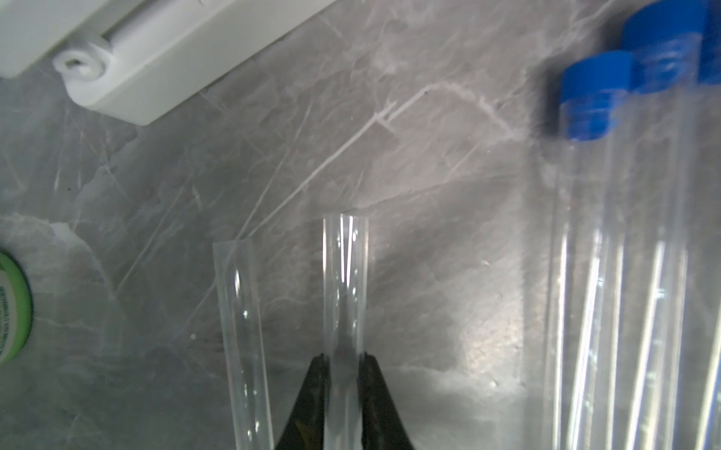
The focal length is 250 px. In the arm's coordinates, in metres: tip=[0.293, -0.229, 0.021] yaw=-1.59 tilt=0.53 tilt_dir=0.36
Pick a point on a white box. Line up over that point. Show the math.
White box: pixel (156, 57)
Spot straight below the gripper: (350, 368)
Offset right in the picture ≈ -0.068 m
Offset up in the picture ≈ 0.108 m
Picture right, in the arm's axes = (cos(yaw), sin(yaw)) = (cos(-1.59), sin(-1.59)) = (-0.019, -1.000)
Picture up, in the arm's axes = (-sin(yaw), cos(yaw)) = (1.000, -0.019)
Move = offset right × picture right + offset up × picture up = -0.068 × (-0.019, -1.000) + 0.108 × (1.000, -0.019) = (0.109, 0.066) m
Goal = tip + move = (0.293, -0.229) + (0.109, 0.066) = (0.402, -0.163) m
Length of the move = √(0.109² + 0.066²) = 0.127 m
Already lined up (within 0.02 m)? 0.127 ≥ 0.02, so no
